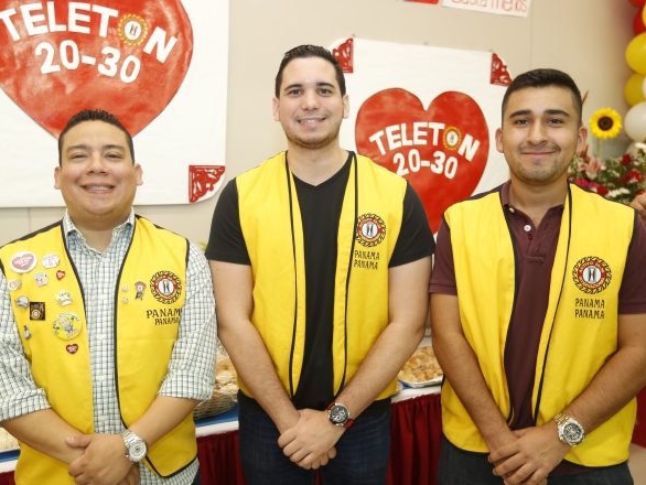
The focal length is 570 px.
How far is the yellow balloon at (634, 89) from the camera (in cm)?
370.3
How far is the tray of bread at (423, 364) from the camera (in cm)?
255.5
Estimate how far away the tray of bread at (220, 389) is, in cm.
215.2
